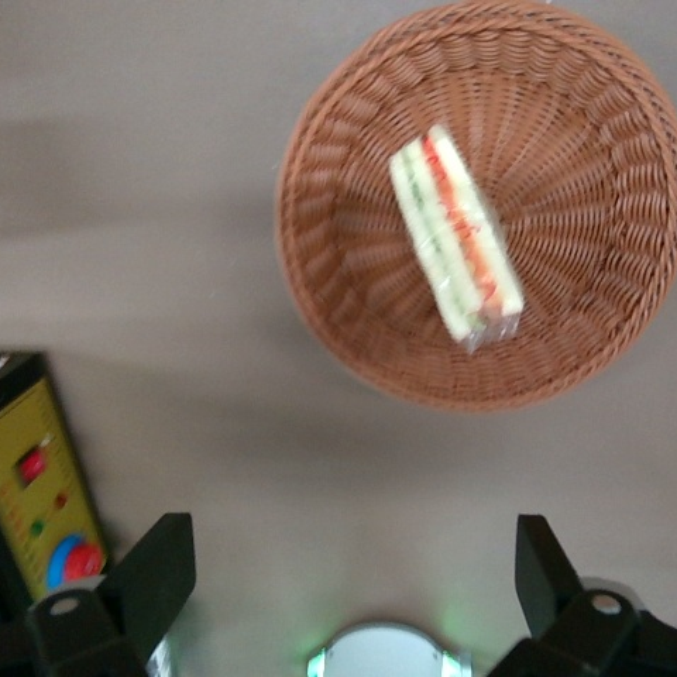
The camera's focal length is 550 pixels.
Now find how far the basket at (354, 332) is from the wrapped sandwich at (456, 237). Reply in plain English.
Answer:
About 13.1 cm, straight-line.
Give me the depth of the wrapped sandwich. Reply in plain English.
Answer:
About 35.4 cm from the camera.
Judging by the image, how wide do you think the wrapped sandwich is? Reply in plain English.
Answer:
I'd put it at 5.4 cm.
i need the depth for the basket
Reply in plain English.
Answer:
Close to 44.5 cm.
